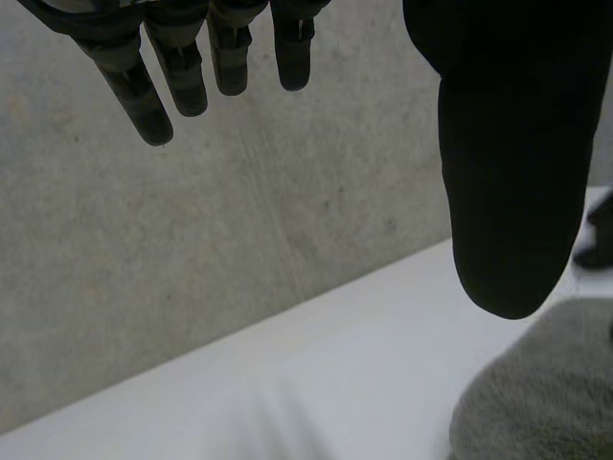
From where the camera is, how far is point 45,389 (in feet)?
1.84

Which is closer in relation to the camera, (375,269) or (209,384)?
(209,384)

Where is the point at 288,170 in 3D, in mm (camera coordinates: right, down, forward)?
(-33, -110, 659)

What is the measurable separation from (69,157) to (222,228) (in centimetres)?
24.8

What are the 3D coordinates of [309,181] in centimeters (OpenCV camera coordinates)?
(0.4, -9.2, 67.3)

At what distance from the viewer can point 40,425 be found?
0.54m

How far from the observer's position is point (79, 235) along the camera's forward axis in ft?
1.85

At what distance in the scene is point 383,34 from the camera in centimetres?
70.0

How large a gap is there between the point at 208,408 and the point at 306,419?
0.14 meters

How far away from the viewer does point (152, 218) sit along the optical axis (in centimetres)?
59.4

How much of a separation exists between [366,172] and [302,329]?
0.32 metres

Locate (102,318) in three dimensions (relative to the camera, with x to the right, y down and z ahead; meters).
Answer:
(-0.319, 0.133, 0.580)

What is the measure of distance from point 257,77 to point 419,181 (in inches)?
14.28

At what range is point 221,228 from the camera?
629 millimetres

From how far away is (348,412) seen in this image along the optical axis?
1.133 ft

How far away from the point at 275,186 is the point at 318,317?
23.5cm

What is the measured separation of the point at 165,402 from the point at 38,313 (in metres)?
0.25

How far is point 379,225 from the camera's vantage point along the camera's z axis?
2.367 feet

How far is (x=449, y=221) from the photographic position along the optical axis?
773mm

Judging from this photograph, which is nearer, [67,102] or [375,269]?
[67,102]
